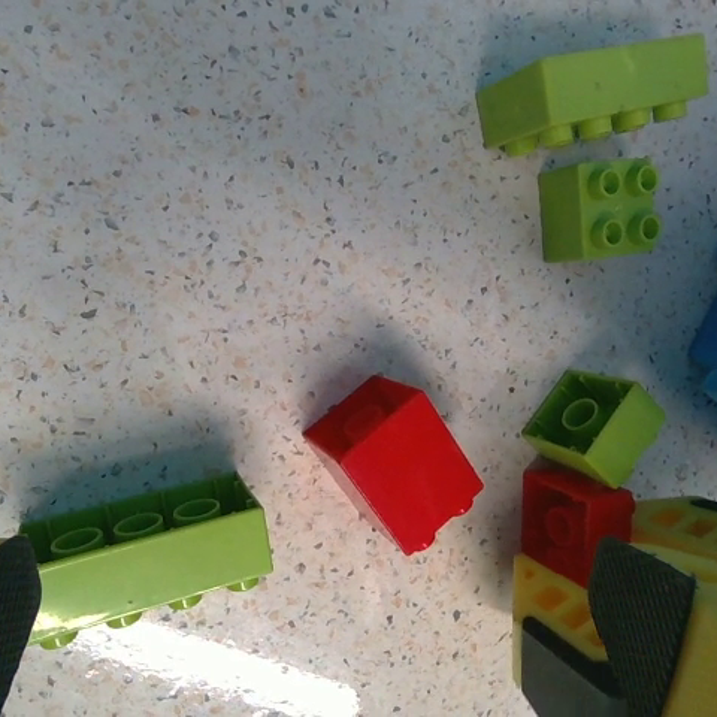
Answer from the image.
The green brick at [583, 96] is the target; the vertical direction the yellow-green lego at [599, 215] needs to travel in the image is up.
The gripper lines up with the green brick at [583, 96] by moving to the right.
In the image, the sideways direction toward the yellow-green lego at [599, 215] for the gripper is right.
